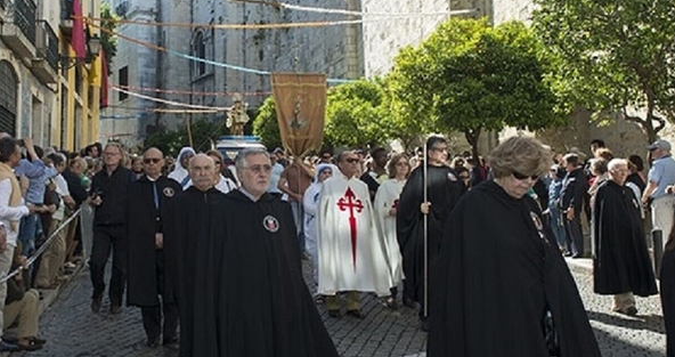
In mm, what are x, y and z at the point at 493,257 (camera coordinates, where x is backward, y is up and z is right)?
(-3467, -346, 684)

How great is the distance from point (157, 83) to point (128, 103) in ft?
8.36

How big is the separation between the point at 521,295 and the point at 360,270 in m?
4.74

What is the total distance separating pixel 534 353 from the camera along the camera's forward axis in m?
3.35

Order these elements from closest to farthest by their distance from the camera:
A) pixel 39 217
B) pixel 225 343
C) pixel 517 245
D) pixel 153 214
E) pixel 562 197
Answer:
pixel 517 245 < pixel 225 343 < pixel 153 214 < pixel 39 217 < pixel 562 197

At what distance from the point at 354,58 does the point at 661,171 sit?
2799 cm

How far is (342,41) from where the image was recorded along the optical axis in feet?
123

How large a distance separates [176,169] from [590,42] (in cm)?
658

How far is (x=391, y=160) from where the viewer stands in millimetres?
8736

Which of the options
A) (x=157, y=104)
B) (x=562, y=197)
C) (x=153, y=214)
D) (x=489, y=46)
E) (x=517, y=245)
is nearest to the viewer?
(x=517, y=245)

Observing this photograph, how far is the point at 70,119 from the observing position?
23.0 meters

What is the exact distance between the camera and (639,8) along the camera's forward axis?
11288 millimetres

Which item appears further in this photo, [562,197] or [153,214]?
[562,197]

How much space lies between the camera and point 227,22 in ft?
175

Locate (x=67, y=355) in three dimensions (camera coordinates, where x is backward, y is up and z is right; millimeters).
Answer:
(-6415, -1428, -2180)

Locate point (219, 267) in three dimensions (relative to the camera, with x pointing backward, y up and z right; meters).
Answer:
(-4.25, -0.48, -0.63)

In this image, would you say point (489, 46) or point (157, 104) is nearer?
point (489, 46)

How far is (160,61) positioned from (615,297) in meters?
53.0

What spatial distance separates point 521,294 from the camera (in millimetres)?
3416

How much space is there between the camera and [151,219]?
23.0 feet

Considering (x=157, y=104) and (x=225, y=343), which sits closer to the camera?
(x=225, y=343)

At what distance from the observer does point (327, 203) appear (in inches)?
327

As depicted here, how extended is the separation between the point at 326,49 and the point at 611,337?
3414cm
